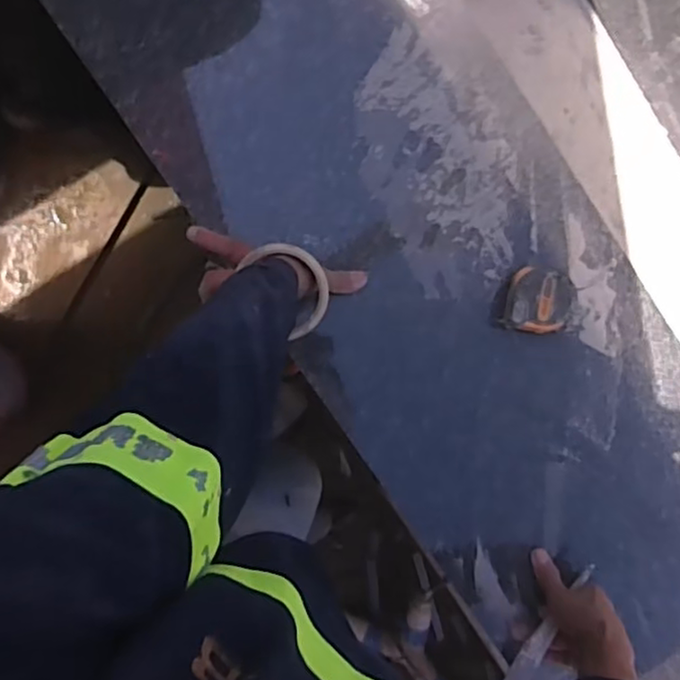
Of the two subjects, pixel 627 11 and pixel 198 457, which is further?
pixel 627 11

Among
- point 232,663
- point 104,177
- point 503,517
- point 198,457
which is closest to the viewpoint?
point 232,663

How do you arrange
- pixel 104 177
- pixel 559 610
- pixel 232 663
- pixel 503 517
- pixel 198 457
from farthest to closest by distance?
pixel 104 177 > pixel 503 517 > pixel 559 610 > pixel 198 457 > pixel 232 663

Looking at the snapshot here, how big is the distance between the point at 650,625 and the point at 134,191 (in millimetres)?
1264

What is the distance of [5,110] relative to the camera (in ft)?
4.550

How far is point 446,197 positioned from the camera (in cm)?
72.8

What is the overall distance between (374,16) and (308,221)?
0.235 m

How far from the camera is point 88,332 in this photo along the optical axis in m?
1.469

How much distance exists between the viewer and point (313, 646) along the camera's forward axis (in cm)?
34.9

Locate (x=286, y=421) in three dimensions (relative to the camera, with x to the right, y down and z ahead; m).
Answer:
(-0.116, 0.179, 1.409)

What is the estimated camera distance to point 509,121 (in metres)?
0.735

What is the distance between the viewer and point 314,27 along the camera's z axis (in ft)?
2.375

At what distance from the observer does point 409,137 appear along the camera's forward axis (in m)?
0.728

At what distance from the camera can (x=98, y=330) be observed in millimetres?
1473

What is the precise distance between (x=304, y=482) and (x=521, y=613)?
332mm

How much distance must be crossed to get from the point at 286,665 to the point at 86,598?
0.117m

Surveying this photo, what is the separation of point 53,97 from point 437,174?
39.27 inches

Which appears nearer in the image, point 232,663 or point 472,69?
point 232,663

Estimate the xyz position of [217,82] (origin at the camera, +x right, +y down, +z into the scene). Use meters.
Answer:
(-0.128, -0.270, 0.709)

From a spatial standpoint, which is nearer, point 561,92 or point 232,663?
point 232,663

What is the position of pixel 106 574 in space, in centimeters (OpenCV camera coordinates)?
(-8.3, 8.4, 22.9)

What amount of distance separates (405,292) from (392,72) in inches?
9.39

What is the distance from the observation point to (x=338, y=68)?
0.723m
